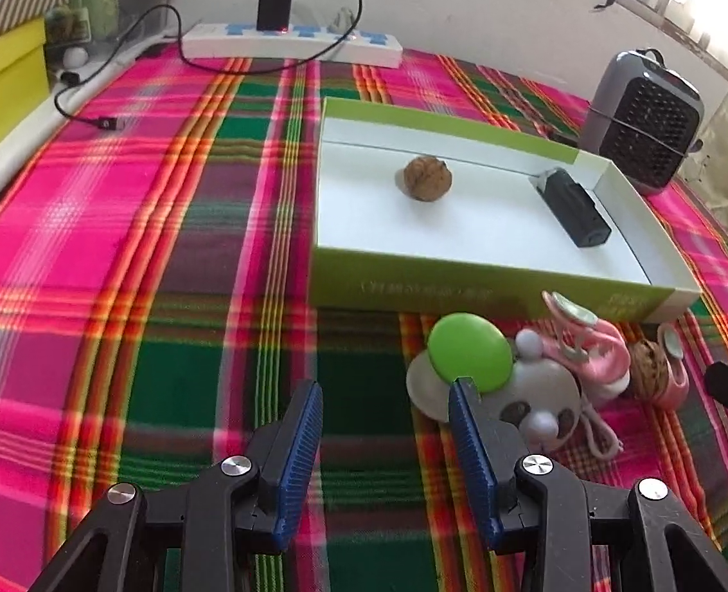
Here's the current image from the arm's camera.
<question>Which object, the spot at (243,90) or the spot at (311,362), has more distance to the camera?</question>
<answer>spot at (243,90)</answer>
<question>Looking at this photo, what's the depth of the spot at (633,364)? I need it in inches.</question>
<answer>6.1</answer>
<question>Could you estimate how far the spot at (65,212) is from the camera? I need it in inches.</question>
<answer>7.2</answer>
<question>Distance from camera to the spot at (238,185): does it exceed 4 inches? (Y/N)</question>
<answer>Y</answer>
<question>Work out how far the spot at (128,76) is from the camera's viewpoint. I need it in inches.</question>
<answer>12.4</answer>
